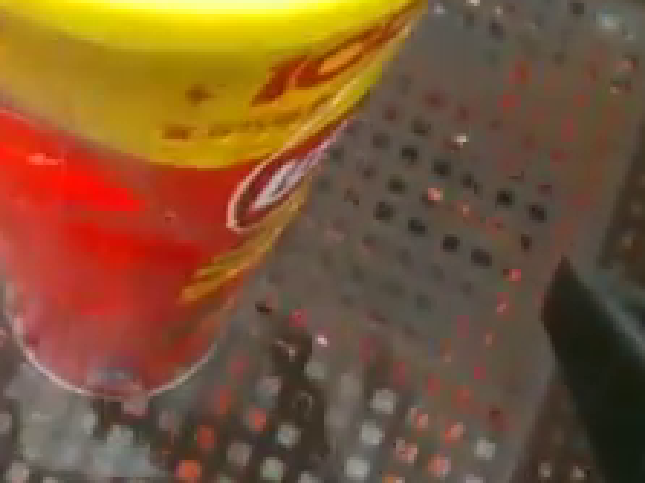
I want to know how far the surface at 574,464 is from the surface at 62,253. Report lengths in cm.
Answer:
about 18.5cm
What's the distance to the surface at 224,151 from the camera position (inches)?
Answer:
about 4.9in
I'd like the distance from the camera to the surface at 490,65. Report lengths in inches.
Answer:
about 13.8in
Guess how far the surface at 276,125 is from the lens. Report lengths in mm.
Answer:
about 121mm
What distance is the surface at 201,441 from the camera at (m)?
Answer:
about 0.292m
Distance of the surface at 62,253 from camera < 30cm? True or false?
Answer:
true
